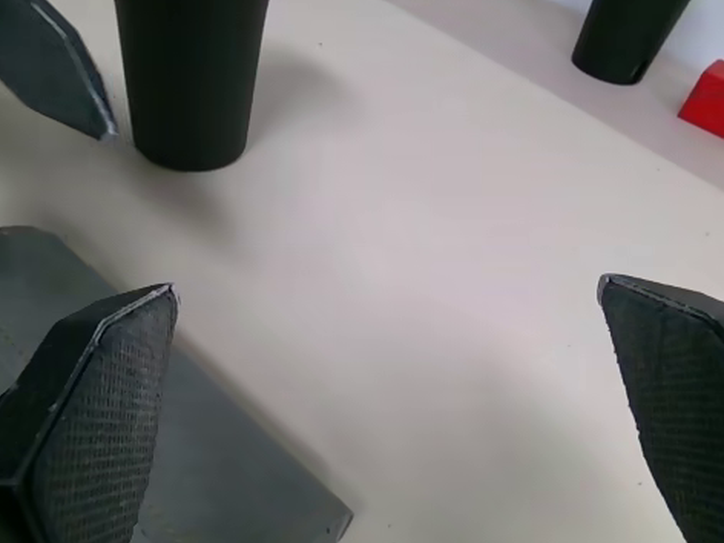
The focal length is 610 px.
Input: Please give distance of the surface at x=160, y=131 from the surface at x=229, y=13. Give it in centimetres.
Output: Close to 6.7 cm.
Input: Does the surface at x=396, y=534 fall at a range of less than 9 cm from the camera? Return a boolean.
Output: false
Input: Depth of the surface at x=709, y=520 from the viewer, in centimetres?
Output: Maybe 7.4 cm.
